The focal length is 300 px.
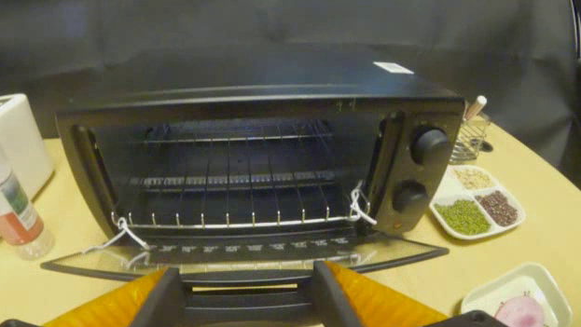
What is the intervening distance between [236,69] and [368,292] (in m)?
0.23

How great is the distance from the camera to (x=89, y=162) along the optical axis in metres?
0.22

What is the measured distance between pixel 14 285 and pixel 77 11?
50.7 centimetres

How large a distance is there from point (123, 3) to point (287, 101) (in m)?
0.42

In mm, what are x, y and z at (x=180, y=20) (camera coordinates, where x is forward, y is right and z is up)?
(423, -178, 275)

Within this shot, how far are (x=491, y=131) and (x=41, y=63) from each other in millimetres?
986

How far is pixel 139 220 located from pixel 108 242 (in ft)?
0.16

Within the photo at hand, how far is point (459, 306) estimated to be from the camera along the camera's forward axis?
0.811ft

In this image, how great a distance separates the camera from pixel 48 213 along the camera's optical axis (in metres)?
0.32

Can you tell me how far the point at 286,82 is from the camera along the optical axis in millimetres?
221

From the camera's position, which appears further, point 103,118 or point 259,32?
point 259,32

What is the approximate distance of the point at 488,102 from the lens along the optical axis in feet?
2.11

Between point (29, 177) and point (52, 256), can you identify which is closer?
point (52, 256)

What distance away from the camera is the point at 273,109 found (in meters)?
0.20

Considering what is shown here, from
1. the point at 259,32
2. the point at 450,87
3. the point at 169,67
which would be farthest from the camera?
the point at 450,87

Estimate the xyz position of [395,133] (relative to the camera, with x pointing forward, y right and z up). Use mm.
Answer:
(241, 90, 27)

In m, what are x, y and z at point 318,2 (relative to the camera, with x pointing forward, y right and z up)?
(0.451, 0.061, 0.316)

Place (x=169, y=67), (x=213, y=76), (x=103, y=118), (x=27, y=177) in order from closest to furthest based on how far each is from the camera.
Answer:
1. (x=103, y=118)
2. (x=213, y=76)
3. (x=169, y=67)
4. (x=27, y=177)

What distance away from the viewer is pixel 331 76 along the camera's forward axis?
0.24 meters

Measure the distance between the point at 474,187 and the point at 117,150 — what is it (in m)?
0.48

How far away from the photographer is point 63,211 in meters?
0.33

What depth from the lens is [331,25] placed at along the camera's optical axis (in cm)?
48.2
